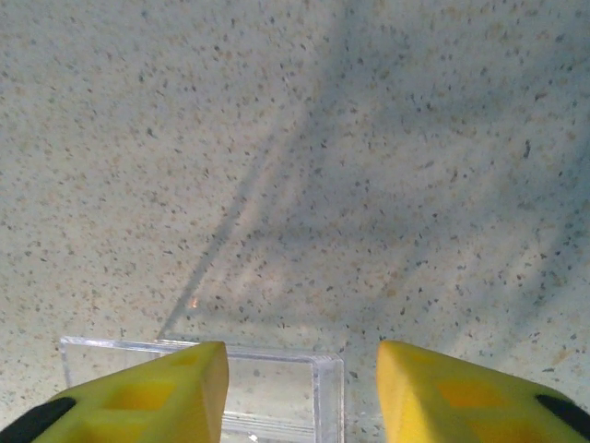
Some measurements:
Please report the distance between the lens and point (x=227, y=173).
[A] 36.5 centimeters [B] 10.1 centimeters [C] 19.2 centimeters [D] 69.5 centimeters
C
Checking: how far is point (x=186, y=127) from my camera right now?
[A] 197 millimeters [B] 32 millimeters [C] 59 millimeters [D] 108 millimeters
A
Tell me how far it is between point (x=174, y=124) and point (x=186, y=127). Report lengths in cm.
0.8 centimeters
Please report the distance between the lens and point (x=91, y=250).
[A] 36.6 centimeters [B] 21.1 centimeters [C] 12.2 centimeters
B
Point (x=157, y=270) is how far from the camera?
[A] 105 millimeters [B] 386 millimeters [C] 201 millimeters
C
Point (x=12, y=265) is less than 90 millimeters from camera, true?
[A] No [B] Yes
A
